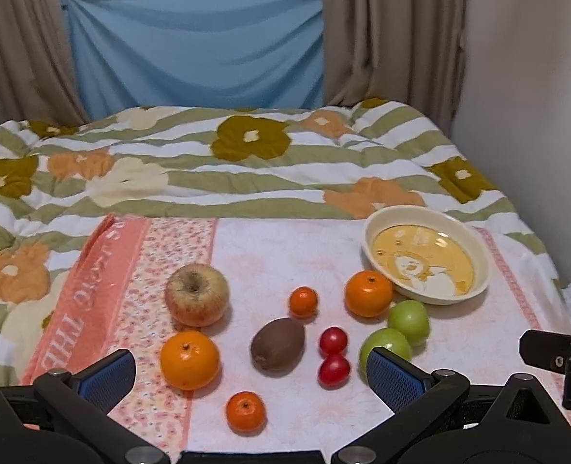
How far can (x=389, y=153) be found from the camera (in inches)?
42.43

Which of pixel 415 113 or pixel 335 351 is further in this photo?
pixel 415 113

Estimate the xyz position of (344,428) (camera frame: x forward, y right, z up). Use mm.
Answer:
(309, 61, -188)

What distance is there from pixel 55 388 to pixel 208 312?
11.73 inches

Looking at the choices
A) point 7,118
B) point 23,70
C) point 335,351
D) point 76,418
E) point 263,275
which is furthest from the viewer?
point 7,118

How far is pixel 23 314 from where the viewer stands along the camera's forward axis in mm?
599

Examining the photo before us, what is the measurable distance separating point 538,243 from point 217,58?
4.722 feet

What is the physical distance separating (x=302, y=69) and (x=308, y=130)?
62.8cm

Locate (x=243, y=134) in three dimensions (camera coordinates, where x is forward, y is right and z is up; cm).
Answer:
(114.7, -13.2, 31.9)

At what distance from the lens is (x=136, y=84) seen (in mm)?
1494

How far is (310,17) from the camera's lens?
1.42 m

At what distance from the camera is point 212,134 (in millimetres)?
1176

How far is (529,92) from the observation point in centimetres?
99.6

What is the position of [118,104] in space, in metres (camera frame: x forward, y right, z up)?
(1.536, -0.783, 0.634)

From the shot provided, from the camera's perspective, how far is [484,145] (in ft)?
4.38

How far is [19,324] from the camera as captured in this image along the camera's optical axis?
578mm

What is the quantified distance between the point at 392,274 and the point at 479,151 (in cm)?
120.7

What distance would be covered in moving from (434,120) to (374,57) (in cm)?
49.2

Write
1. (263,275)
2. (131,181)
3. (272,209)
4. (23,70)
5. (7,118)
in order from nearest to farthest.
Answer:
(263,275) → (272,209) → (131,181) → (23,70) → (7,118)

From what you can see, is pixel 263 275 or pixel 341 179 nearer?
pixel 263 275

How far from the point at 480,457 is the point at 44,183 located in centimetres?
120.3

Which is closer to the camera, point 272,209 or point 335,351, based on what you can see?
point 335,351

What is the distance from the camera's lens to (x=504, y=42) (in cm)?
105.7
